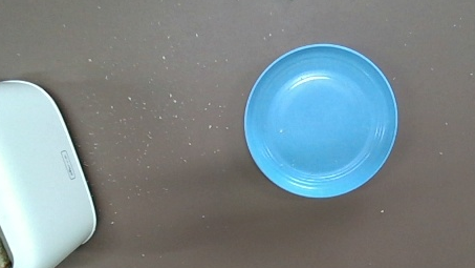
<question>I'm wondering whether the blue plate seen at (x=320, y=112) is less wide than 37 cm.
[1] No
[2] Yes</question>
<answer>[2] Yes</answer>
